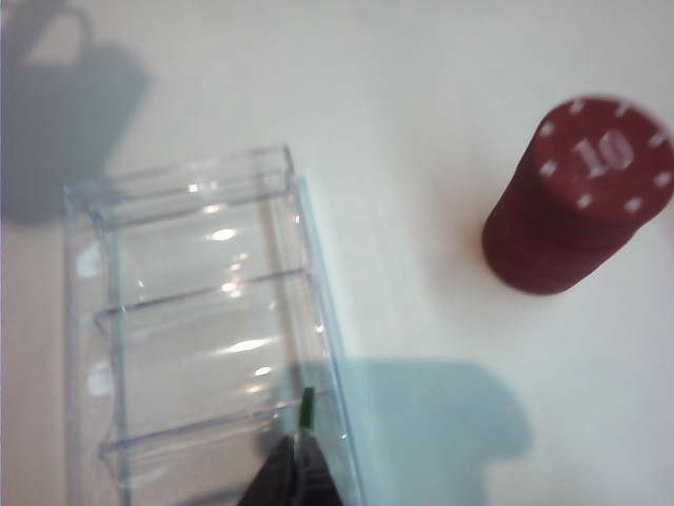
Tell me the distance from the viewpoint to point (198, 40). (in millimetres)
215 millimetres, roughly.
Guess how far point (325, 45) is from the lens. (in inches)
The depth is 8.4 inches.
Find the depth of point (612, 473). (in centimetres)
14.8 centimetres, roughly.
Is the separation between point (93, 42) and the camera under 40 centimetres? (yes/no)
Yes.
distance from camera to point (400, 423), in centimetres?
Roughly 15.4 centimetres.
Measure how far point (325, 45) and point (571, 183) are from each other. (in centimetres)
That's roughly 13.4 centimetres.
